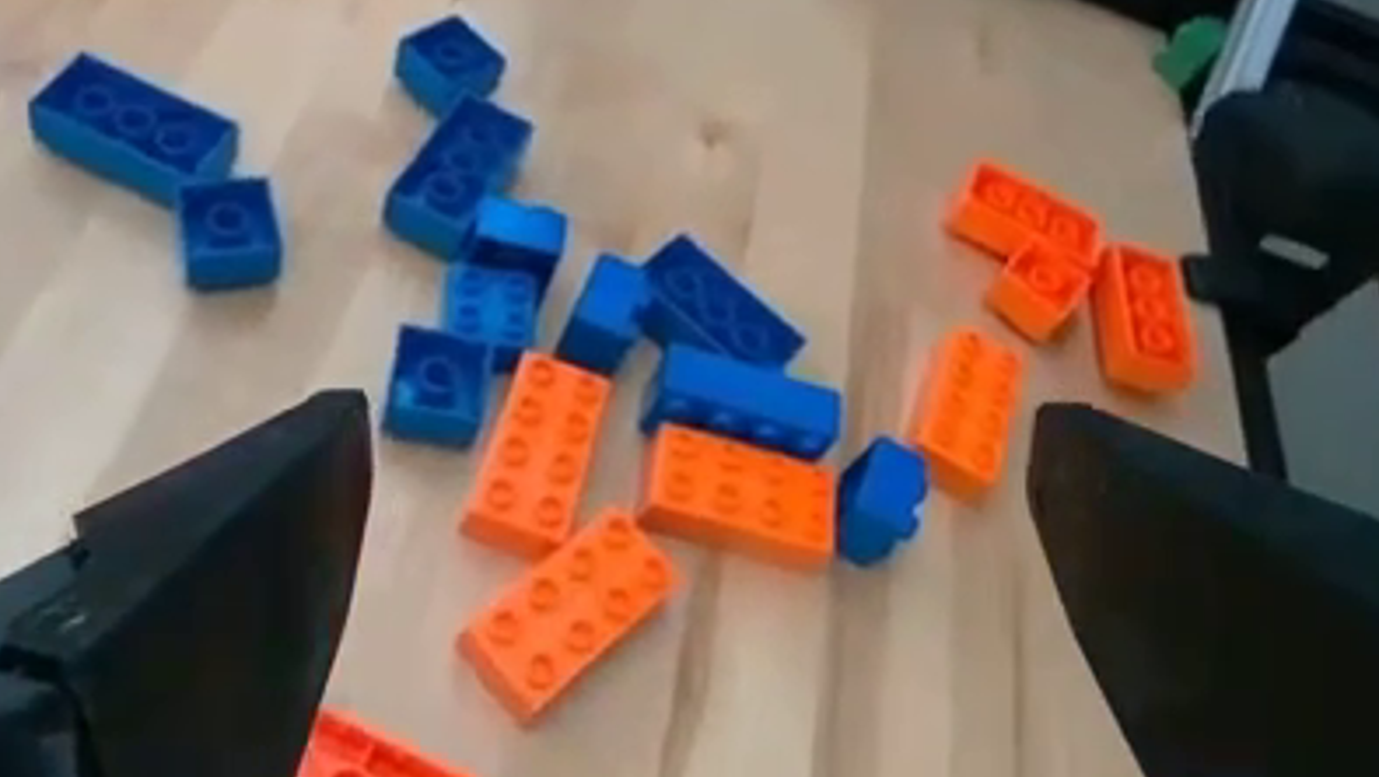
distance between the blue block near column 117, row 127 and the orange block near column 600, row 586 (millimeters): 230
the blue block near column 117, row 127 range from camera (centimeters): 39.8
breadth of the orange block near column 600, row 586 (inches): 1.2
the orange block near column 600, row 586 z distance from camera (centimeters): 34.5
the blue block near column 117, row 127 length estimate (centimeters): 7.0
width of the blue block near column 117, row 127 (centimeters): 3.9
